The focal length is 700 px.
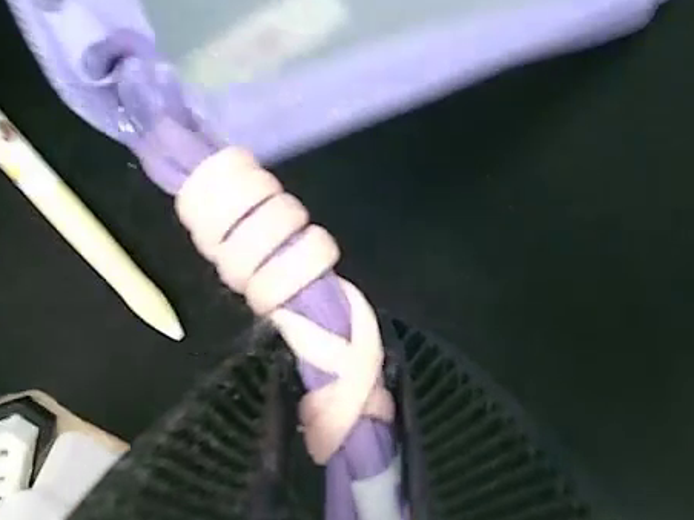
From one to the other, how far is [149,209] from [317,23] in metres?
0.09

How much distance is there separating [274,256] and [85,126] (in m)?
0.15

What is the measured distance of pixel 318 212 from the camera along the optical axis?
0.845 ft

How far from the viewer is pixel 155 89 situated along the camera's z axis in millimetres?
124

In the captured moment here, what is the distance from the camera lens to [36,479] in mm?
248

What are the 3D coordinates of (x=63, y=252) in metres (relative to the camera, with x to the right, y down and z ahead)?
(-0.097, -0.003, 0.247)

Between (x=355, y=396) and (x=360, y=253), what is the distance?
0.15 m

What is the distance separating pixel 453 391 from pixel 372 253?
6.07 inches

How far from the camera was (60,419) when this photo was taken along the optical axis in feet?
0.84

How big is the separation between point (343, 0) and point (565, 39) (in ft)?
0.28

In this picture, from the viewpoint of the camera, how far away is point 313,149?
0.830 feet

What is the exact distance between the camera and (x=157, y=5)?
235mm

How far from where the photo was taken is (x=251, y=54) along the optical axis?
0.24 m

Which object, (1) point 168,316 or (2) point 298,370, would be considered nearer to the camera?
(2) point 298,370

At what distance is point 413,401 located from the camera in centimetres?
10.9

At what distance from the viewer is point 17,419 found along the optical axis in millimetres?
253

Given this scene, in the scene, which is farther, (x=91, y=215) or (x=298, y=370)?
(x=91, y=215)

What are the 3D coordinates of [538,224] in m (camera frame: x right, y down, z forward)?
(0.076, -0.014, 0.272)

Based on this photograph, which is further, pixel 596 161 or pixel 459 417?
pixel 596 161

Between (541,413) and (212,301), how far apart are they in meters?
0.14

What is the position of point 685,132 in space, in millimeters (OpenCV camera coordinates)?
(137, -52, 275)
